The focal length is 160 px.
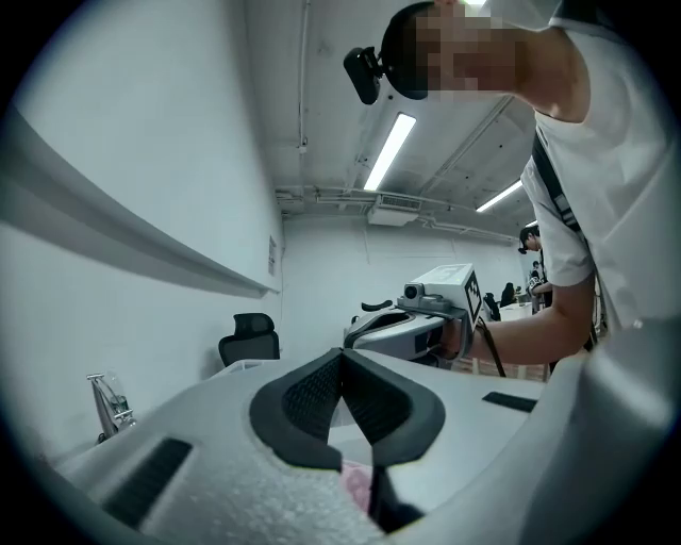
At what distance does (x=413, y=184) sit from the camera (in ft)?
9.072

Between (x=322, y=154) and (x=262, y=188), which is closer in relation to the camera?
(x=262, y=188)

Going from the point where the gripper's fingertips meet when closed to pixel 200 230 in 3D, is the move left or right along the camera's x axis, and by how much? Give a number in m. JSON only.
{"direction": "left", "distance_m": 0.732}

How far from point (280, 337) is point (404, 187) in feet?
11.853

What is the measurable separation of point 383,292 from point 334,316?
3.481 ft

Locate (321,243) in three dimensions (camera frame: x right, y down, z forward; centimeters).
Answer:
(-33.7, -53.4, 311.0)

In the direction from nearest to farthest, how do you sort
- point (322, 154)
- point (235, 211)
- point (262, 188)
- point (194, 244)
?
1. point (194, 244)
2. point (235, 211)
3. point (262, 188)
4. point (322, 154)

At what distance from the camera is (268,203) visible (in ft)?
6.668

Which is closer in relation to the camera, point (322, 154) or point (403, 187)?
point (322, 154)

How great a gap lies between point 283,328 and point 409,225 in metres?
3.455

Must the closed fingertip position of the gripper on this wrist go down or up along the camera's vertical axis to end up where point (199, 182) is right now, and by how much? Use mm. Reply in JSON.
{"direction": "up", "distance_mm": 511}

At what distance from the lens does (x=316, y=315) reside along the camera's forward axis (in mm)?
2755

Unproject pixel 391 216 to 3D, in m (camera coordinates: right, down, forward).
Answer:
(1.018, -1.059, 2.997)

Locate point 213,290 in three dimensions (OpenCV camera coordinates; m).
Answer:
(-0.930, 0.145, 1.015)

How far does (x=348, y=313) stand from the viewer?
285.2 centimetres

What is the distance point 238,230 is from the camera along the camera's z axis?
1.171m

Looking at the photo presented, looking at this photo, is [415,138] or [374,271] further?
[374,271]

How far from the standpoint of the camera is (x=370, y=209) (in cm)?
311.8

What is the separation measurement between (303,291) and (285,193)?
1.721m

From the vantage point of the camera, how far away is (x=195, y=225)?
631mm

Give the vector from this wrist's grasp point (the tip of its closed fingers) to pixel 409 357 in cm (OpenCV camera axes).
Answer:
(6.0, 3.1, 2.9)

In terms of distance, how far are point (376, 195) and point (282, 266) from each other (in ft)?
7.196

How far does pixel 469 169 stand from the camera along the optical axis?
235.1cm

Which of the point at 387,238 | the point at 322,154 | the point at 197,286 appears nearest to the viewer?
the point at 197,286

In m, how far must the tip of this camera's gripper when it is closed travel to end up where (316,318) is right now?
2.777

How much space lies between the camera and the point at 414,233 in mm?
3521

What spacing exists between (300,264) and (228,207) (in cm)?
199.6
